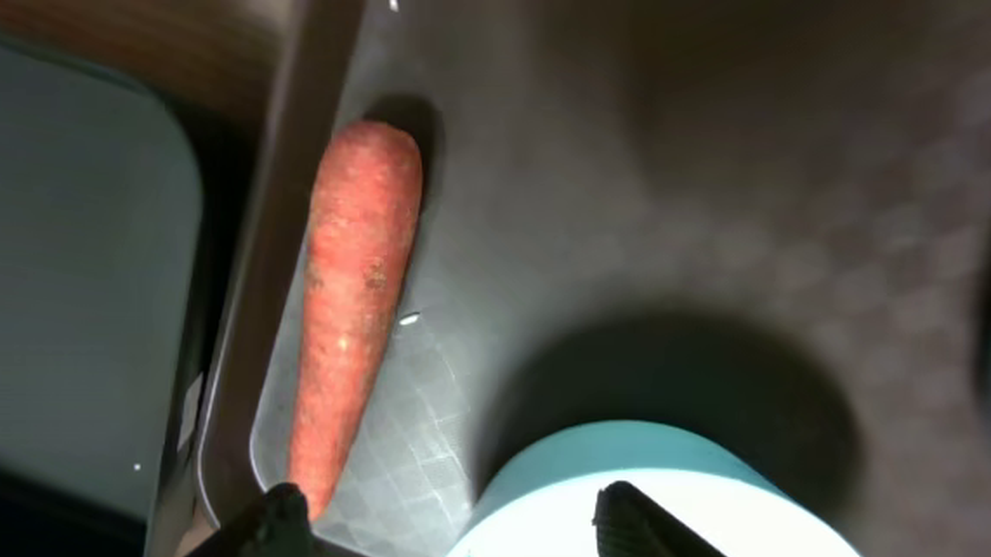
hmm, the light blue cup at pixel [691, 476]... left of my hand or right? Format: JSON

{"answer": "right"}

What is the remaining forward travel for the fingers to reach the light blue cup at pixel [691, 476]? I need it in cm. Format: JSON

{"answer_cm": 3.4}

